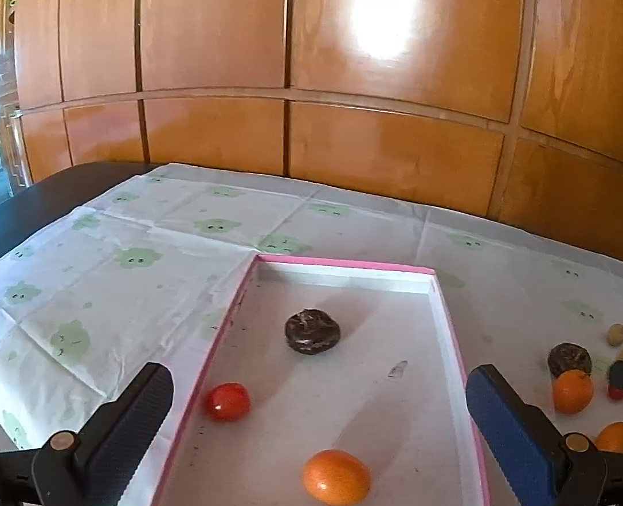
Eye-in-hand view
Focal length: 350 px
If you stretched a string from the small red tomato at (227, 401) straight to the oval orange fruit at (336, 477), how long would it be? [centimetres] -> 9
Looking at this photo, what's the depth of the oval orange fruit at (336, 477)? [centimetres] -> 17
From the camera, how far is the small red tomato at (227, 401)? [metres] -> 0.22
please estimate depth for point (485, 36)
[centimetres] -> 41
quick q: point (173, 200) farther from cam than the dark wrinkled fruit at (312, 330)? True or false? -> true
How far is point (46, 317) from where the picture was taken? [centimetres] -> 30
